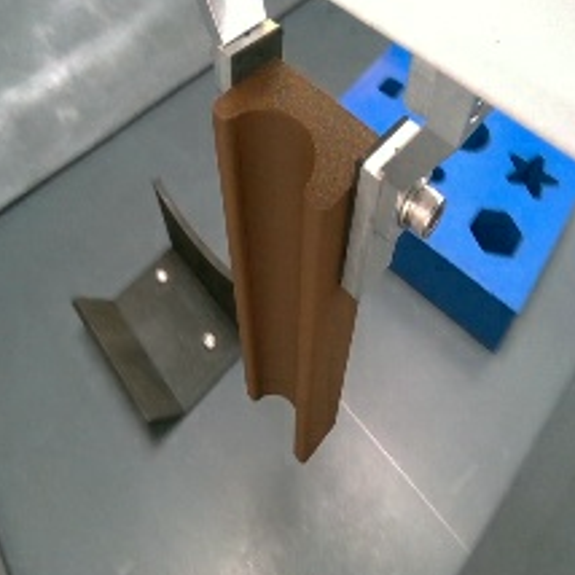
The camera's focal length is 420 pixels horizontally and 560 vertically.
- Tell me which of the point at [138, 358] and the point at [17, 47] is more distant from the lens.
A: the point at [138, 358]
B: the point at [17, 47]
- B
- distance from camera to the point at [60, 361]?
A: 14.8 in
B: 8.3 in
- A
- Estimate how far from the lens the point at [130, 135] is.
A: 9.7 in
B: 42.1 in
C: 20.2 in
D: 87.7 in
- C
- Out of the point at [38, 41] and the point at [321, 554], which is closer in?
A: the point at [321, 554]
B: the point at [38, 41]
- A
